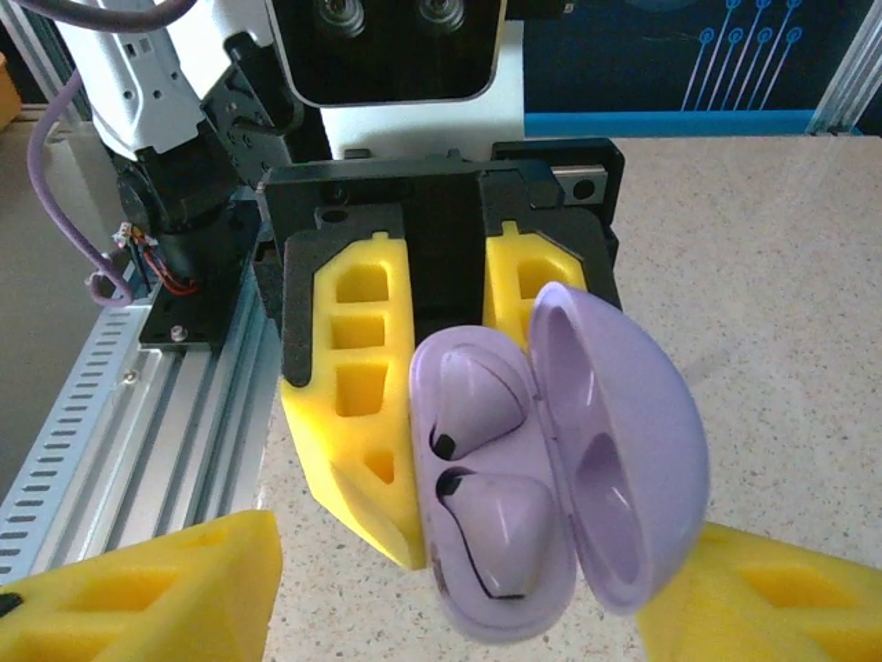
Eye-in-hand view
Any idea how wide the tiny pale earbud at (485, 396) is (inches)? 0.6 in
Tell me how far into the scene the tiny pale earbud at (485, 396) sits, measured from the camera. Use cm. 8.3 cm
